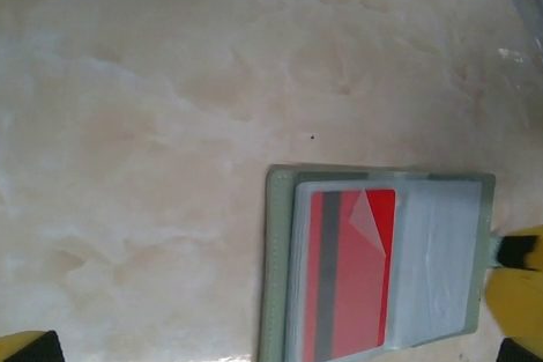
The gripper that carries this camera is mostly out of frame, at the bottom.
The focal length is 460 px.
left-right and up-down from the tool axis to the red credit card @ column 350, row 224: right by 3.5 cm and down by 4.1 cm
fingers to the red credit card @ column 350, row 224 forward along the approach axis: 12.5 cm
